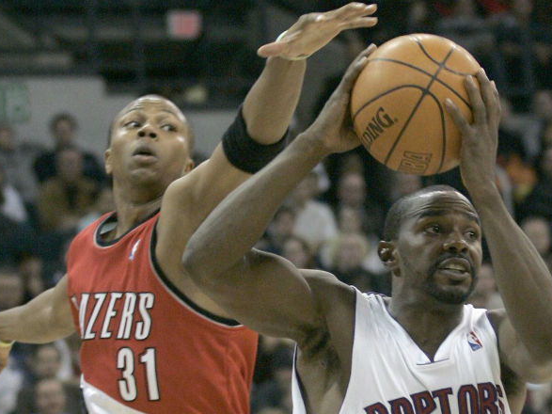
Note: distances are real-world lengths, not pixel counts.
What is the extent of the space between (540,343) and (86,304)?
2.30 meters

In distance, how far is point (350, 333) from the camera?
7.51 meters

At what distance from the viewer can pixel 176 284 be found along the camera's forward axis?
7914mm

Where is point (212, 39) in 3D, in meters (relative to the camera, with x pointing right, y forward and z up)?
(-0.80, 27.31, 2.09)

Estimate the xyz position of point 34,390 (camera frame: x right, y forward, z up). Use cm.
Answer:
(-176, 1585, -134)

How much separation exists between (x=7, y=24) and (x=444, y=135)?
1903 centimetres

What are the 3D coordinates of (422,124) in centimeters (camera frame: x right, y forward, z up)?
(46, 687, 26)

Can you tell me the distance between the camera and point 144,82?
24717mm

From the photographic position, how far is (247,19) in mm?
26989

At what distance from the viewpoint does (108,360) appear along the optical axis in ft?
26.5

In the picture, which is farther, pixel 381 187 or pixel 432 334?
pixel 381 187

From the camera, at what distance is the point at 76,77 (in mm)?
23239

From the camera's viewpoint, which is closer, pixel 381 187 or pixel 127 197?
pixel 127 197

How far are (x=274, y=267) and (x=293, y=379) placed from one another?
546mm

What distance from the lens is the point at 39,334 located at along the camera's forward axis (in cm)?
997

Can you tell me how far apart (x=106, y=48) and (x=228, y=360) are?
21.2 m

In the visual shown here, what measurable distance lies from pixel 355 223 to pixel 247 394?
39.9 ft

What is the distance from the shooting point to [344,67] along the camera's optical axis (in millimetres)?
25806

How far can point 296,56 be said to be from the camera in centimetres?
704

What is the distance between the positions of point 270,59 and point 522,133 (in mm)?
18978

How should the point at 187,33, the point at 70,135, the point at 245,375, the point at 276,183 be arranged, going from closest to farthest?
the point at 276,183 → the point at 245,375 → the point at 70,135 → the point at 187,33

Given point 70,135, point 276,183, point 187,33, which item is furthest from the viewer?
point 187,33

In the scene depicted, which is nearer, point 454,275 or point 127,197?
point 454,275
